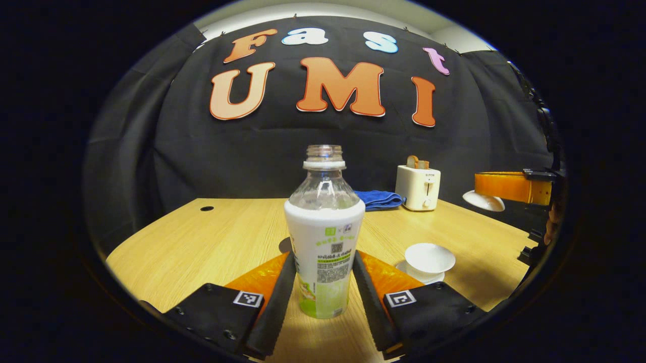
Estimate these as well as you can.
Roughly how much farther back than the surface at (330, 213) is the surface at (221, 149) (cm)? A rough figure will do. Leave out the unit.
43

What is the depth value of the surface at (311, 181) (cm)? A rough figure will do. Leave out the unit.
10

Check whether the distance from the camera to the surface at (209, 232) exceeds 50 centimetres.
No.

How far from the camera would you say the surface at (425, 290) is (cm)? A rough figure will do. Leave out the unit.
6

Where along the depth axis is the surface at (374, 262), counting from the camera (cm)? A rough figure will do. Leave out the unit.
11

